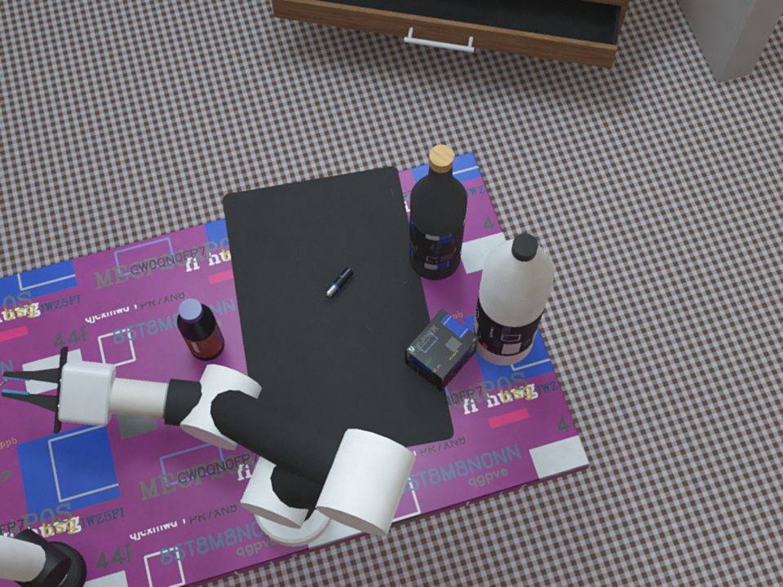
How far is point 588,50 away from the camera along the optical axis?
235.6 cm

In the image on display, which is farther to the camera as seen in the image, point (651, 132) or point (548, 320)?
point (651, 132)

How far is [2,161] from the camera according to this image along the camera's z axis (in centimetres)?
253.5

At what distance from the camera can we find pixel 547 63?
103.30 inches

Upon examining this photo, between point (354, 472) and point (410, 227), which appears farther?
point (410, 227)

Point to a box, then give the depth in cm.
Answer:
[441,350], 150.7 cm

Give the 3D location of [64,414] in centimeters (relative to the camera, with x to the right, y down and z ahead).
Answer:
(-42.4, 15.7, 142.9)

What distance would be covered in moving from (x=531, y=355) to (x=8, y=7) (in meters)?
1.79

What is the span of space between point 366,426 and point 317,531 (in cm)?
16.5

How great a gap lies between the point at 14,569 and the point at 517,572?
1.17 meters

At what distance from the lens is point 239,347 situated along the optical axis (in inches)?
61.98

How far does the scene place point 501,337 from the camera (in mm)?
1461

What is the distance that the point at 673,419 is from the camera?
2.29 metres

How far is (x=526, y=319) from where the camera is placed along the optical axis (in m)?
1.40

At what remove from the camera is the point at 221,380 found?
4.715ft

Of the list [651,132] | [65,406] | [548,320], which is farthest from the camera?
[651,132]

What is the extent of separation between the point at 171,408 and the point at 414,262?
1.328ft

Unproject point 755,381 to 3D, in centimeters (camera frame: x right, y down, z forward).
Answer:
(76.5, 18.6, 231.8)
